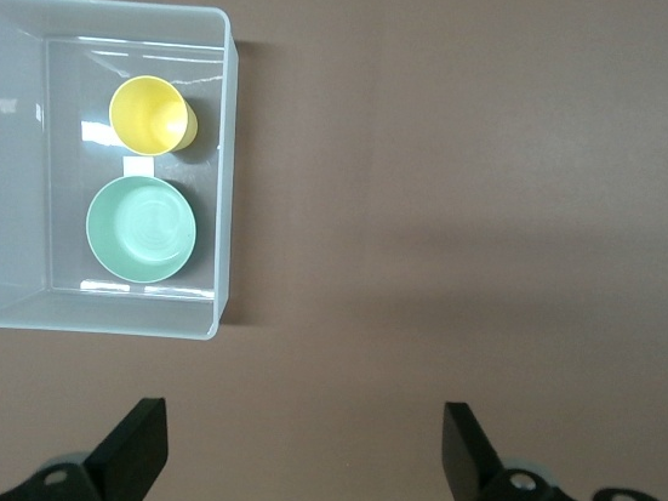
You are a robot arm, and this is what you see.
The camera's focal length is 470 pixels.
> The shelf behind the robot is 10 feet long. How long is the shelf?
The shelf is 10 feet long.
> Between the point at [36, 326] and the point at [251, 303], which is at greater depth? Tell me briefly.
The point at [251, 303].
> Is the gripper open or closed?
The gripper is open.
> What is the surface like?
A plain, smooth brown surface
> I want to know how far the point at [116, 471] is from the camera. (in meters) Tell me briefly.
About 0.118 m.
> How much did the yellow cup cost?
I can't tell its price from the photo.
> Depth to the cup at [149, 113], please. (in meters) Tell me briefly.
Looks like 0.534 m.
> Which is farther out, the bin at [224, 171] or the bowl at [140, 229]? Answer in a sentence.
I think the bowl.
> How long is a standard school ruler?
About 30 cm (12 inches)
